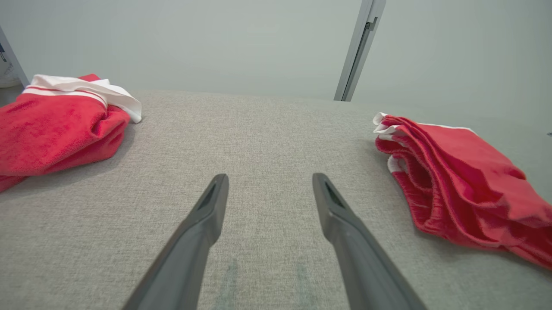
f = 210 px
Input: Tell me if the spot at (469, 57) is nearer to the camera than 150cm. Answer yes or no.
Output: Yes
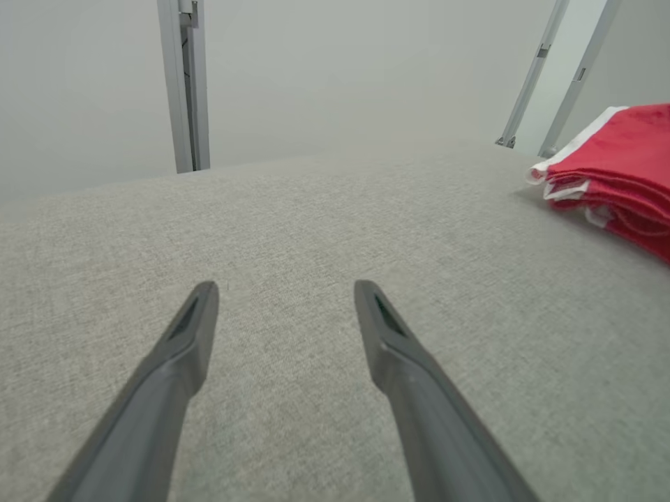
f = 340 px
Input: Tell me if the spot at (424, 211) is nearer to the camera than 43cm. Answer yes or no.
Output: Yes
